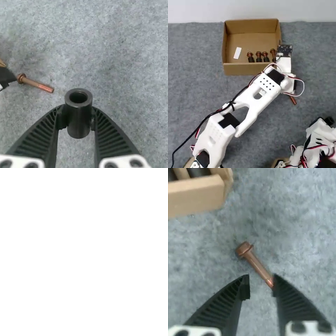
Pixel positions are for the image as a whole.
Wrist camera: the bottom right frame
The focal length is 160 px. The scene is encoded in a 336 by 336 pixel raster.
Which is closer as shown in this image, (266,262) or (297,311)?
(297,311)

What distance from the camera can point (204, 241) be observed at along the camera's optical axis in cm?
16.5

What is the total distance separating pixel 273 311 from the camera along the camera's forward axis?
0.182 meters

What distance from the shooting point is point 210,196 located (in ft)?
0.386

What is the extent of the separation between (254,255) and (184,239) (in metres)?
0.071

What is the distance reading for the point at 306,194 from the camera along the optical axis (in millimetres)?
188

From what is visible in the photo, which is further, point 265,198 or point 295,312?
point 265,198

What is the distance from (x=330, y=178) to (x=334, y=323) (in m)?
0.186

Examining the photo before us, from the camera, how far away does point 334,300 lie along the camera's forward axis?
0.200 m

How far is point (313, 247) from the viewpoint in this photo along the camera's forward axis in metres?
0.192

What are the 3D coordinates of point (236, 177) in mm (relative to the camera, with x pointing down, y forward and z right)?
(-80, 171, -16)

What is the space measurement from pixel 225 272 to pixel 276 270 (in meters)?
0.058

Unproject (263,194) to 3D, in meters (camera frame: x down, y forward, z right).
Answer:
(-0.064, 0.177, 0.013)

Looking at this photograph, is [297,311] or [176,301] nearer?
[297,311]

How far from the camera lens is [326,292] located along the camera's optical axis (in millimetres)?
197

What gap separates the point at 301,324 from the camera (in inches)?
3.04

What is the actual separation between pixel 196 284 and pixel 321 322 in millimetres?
125

